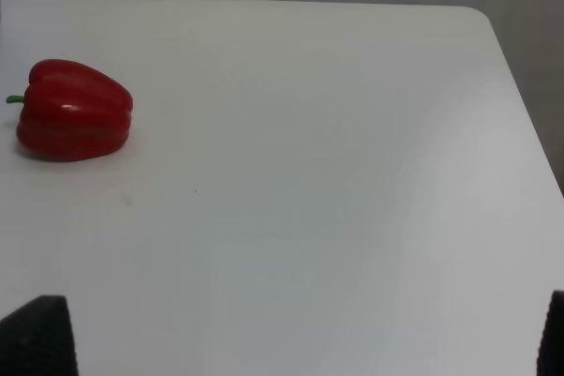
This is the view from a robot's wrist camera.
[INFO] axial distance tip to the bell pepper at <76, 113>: 0.35 m
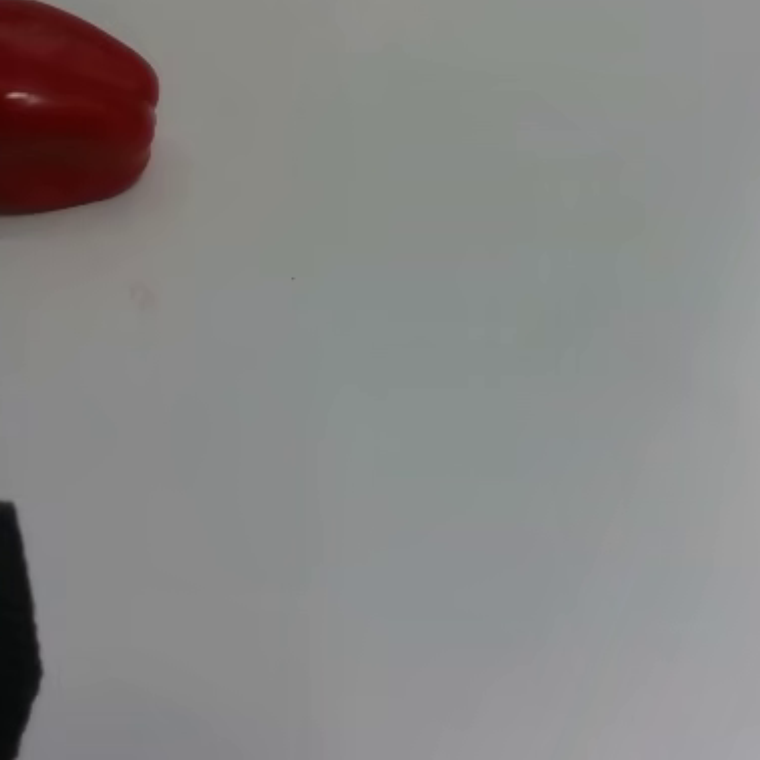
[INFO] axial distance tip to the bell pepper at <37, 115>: 0.35 m
